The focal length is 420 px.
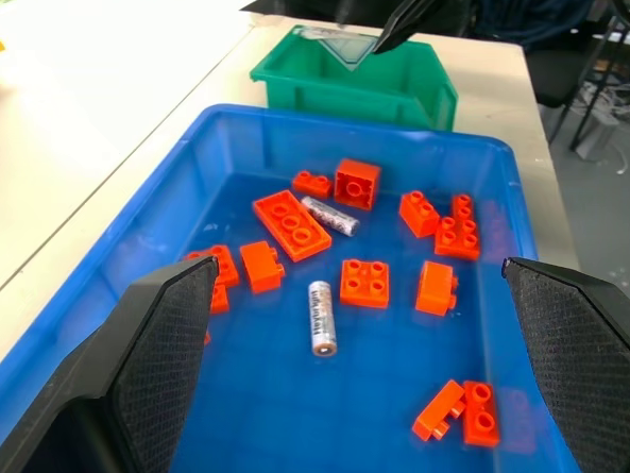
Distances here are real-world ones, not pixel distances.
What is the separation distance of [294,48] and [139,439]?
404mm

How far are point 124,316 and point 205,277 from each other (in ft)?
0.090

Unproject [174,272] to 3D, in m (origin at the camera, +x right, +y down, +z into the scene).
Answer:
(-0.028, 0.007, 0.085)

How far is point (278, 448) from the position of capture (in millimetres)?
208

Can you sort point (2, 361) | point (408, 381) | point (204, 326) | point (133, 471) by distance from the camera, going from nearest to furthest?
point (133, 471)
point (204, 326)
point (2, 361)
point (408, 381)

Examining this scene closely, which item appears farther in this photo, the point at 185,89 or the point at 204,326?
the point at 185,89

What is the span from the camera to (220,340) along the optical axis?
0.815 ft

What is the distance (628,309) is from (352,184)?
265mm

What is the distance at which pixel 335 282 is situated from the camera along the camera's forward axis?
28.0 centimetres

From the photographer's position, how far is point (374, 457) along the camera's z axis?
205 millimetres

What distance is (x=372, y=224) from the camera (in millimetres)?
319

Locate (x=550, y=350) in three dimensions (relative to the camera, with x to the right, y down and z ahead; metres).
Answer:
(0.047, 0.023, 0.081)

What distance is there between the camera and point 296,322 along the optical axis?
10.16 inches

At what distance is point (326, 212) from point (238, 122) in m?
0.104

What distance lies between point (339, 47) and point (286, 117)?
5.62 inches

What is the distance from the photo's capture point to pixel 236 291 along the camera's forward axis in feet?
0.894

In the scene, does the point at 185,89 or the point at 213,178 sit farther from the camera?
the point at 185,89

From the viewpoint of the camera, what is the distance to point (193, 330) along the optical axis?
0.279ft

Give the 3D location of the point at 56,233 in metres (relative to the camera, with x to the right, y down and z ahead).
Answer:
(-0.194, -0.002, 0.315)

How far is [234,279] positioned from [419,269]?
12.5cm

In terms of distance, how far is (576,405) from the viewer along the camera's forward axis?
73 millimetres

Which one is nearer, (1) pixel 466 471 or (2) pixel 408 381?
(1) pixel 466 471

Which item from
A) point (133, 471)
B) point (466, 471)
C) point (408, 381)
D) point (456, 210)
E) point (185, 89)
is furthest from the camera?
point (185, 89)
